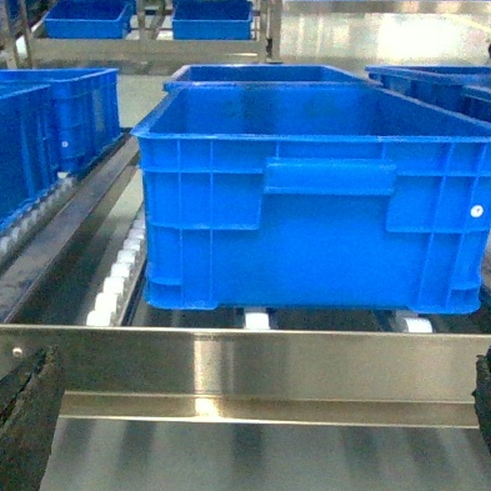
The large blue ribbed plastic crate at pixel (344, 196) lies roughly 338 mm from the fingertips.
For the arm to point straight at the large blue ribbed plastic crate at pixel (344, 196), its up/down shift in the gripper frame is 86 mm down.
